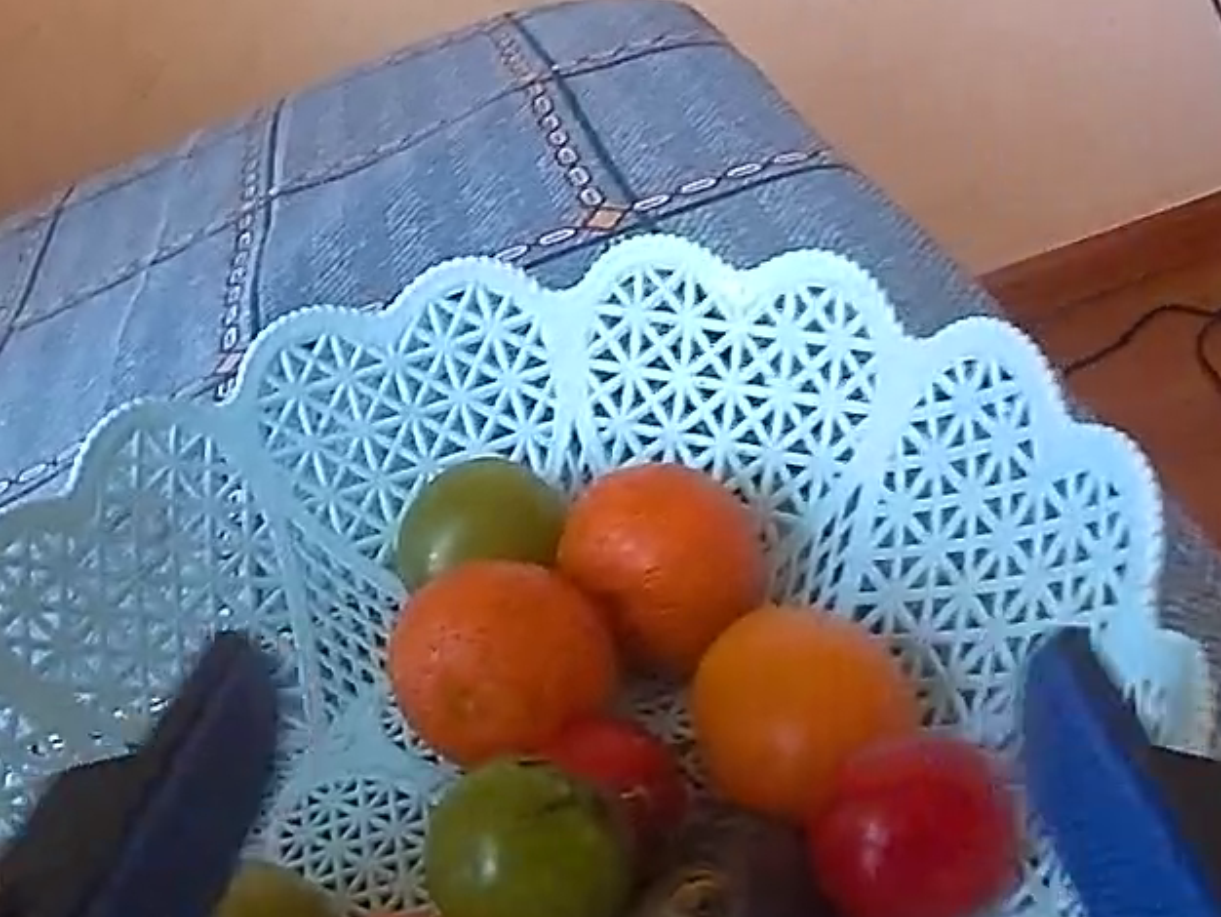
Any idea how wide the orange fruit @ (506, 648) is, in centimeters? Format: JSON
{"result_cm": 3.7}
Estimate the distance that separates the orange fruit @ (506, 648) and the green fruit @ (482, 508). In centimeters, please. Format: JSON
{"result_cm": 3.9}
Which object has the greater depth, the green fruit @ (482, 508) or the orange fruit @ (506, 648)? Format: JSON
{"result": "green fruit"}
